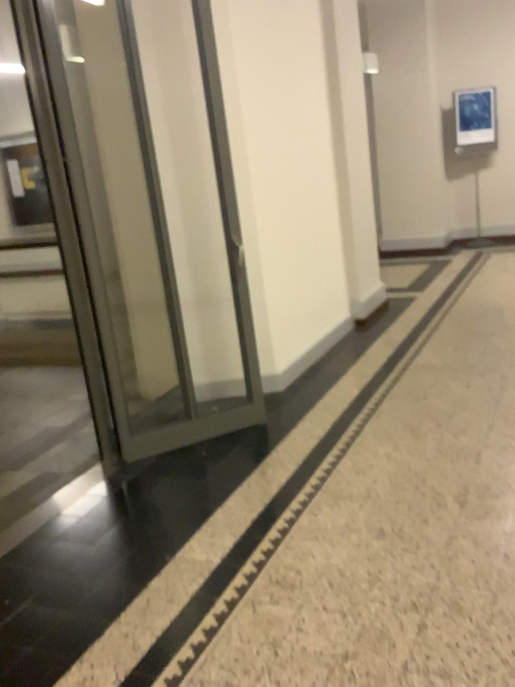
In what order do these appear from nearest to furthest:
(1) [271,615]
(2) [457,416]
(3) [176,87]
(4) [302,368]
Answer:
(1) [271,615], (2) [457,416], (3) [176,87], (4) [302,368]

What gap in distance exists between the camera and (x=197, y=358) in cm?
449

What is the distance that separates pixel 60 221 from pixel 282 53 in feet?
6.86

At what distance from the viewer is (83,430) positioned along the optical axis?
14.7ft

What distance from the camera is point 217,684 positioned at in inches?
85.7

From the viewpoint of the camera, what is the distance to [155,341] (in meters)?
4.60

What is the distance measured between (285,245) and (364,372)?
99 centimetres

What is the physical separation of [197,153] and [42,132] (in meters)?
1.09

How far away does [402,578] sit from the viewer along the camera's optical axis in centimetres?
256

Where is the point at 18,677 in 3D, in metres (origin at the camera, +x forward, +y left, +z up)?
(2.32, 0.74, -1.04)

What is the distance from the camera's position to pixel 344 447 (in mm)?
3673

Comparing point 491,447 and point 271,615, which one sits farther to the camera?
point 491,447

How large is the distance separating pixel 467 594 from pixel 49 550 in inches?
65.4

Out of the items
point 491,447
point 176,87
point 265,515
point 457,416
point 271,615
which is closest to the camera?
point 271,615

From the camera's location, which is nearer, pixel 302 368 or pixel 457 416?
pixel 457 416

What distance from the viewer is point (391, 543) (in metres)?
2.78

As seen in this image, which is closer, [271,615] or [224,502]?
[271,615]

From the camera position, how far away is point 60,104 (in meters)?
3.45

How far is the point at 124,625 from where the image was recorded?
250 cm

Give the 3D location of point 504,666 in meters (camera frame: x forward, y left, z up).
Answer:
(2.11, -0.70, -0.92)

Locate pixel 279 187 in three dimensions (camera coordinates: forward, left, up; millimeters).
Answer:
(4785, -140, 1017)

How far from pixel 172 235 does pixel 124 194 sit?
0.37 m

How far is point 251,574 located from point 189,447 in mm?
1309
